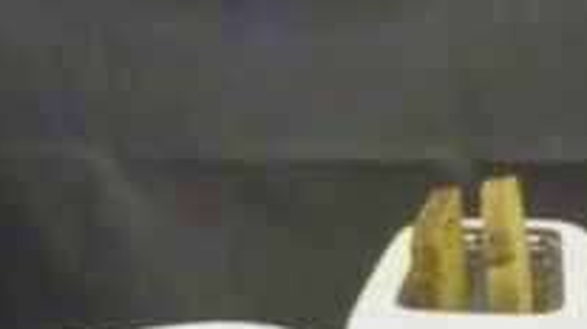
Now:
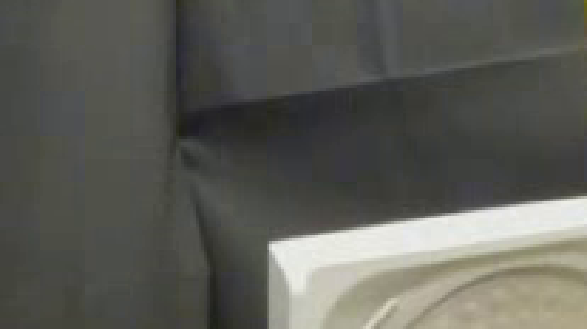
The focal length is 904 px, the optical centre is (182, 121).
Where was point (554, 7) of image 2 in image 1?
out of view
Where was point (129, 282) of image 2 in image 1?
out of view
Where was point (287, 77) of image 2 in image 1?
out of view
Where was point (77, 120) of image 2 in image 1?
out of view
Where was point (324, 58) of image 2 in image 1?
out of view
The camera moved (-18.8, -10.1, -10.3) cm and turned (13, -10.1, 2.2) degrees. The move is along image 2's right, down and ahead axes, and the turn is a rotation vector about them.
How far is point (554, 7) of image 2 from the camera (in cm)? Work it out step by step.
Same point in image 1: out of view, so can't triangulate
Depth ≈ 91.3 cm
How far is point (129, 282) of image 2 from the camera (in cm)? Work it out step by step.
Same point in image 1: out of view, so can't triangulate
Depth ≈ 107.7 cm
